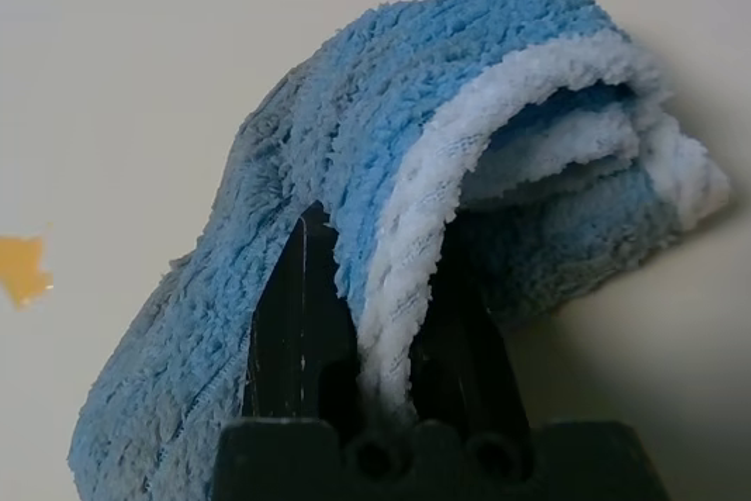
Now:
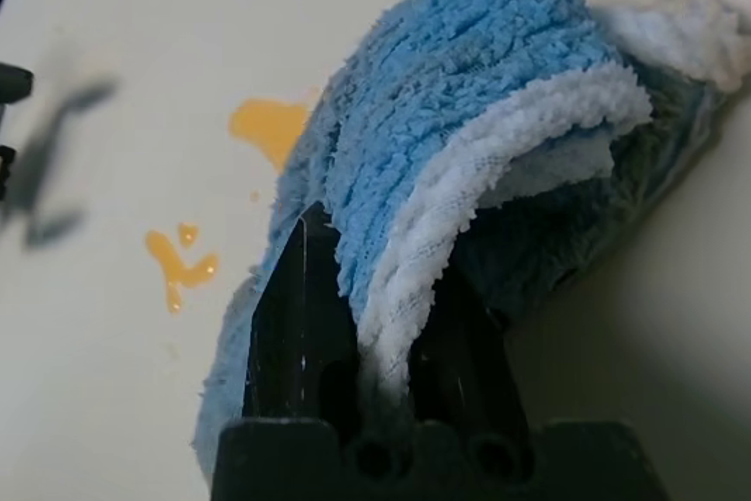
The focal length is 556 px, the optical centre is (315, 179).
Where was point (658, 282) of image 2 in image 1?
hidden
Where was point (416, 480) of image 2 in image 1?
on the gripper
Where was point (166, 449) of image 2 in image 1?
out of view
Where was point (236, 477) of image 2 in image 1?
on the gripper
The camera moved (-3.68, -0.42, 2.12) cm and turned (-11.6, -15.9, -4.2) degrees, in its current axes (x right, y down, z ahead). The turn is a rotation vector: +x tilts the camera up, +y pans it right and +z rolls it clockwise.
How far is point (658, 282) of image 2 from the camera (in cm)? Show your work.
In image 1: hidden, so can't triangulate
Estimated depth: about 11.4 cm
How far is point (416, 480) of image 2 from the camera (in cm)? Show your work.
In image 1: it moves with the camera, so can't triangulate
Estimated depth: about 6.0 cm
